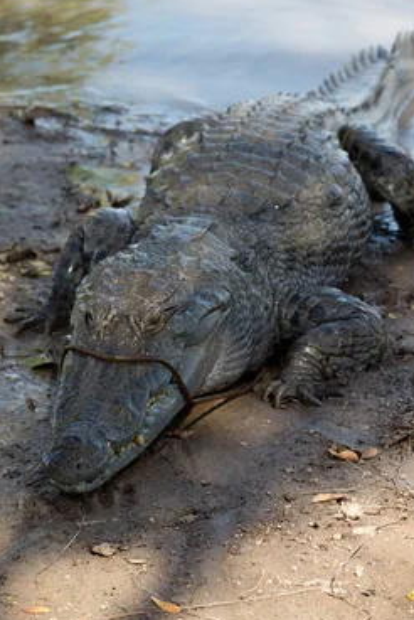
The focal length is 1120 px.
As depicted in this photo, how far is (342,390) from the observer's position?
14.7 feet

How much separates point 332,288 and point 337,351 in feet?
1.65

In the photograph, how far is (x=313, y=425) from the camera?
13.8ft

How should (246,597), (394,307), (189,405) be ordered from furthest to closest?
1. (394,307)
2. (189,405)
3. (246,597)

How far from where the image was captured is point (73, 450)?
3566 millimetres

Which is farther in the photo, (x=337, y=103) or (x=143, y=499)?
(x=337, y=103)

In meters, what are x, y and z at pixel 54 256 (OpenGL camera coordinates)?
(-0.77, 0.27, -5.70)

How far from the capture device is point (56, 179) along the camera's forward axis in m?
6.68

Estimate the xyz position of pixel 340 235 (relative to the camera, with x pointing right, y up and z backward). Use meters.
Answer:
(0.63, 0.36, -5.31)

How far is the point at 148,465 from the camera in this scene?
3.92m

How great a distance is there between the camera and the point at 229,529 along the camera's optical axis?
140 inches

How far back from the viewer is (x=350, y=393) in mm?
4439

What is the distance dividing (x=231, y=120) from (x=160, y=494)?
2481mm

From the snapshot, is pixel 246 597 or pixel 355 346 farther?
pixel 355 346

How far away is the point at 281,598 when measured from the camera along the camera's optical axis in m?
3.21

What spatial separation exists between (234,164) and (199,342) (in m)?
1.29

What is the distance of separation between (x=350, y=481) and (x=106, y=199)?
2946 mm

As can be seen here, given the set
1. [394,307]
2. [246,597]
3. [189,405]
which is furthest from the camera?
[394,307]

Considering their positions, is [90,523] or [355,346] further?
[355,346]

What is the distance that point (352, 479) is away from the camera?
12.5ft

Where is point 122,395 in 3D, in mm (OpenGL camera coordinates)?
(-287, -287, -3806)

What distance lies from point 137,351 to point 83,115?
165 inches

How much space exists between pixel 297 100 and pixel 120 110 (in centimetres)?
214
